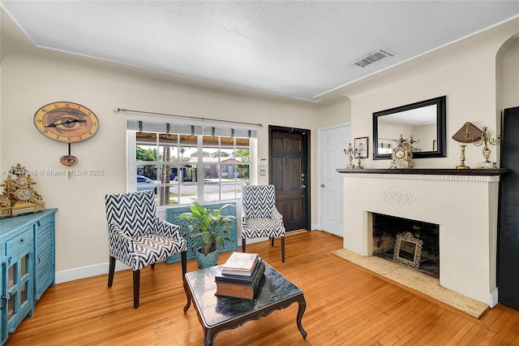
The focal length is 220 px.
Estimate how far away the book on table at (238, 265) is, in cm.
161.3
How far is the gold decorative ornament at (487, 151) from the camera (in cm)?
205.9
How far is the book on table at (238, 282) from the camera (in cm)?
152.1
